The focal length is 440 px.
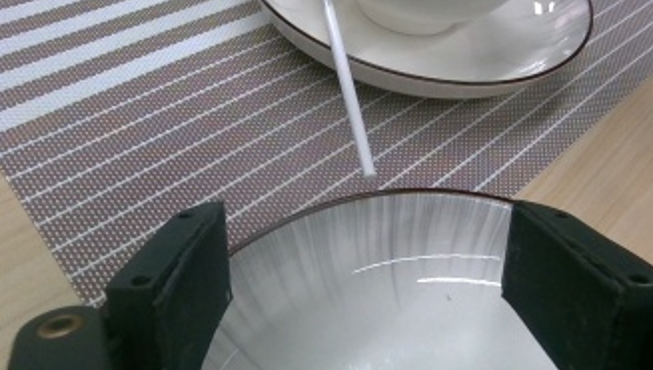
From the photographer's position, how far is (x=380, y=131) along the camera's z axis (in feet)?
0.657

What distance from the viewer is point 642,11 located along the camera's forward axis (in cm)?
29.3

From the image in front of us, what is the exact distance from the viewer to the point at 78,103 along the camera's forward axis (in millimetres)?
189

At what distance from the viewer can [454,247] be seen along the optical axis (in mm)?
137

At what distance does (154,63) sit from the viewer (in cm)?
20.8

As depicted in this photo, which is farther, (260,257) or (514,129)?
(514,129)

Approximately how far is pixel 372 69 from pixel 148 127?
97 millimetres

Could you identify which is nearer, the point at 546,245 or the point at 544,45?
the point at 546,245

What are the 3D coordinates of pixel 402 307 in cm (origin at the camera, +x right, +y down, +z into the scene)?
(2.4, 3.9, 13.7)

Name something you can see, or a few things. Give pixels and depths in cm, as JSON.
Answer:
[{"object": "glossy round plate", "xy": [380, 361], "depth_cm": 13.1}]

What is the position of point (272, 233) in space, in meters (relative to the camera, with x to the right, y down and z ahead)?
(-0.015, 0.013, 0.117)

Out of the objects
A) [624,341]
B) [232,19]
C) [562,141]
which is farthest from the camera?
[232,19]

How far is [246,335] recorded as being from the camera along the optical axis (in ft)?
0.385

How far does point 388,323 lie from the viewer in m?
0.135

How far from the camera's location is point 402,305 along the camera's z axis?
0.137 meters

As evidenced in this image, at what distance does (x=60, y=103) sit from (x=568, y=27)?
24.6 cm

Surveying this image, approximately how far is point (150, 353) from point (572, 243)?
7.4cm

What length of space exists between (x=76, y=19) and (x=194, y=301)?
0.675ft
